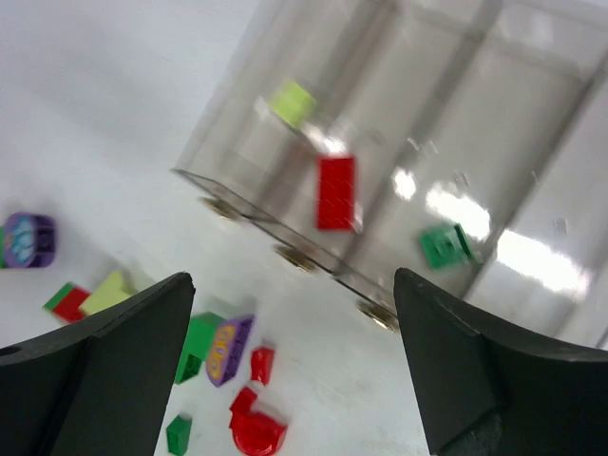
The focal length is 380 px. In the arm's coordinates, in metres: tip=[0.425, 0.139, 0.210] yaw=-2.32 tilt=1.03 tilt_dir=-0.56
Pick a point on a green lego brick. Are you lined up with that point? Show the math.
Green lego brick: pixel (446, 247)
Where the gripper would land, going straight down: (364, 279)
Gap right in the picture ≈ 0.068 m
Gap up in the picture ≈ 0.024 m
Picture right, in the arm's axes = (cos(yaw), sin(yaw)) = (cos(-2.32), sin(-2.32)) = (-0.681, -0.732)
Picture up, in the arm's axes = (-sin(yaw), cos(yaw)) = (0.732, -0.681)
Move = gap right × picture right + gap up × picture up = 0.068 × (-0.681, -0.732) + 0.024 × (0.732, -0.681) = (-0.029, -0.066) m
Goal = tip + move = (0.425, 0.139) + (-0.029, -0.066) = (0.396, 0.073) m
Distance to move = √((-0.029)² + (-0.066)²) = 0.072 m
Lined up (within 0.02 m)? 0.072 ≥ 0.02, so no
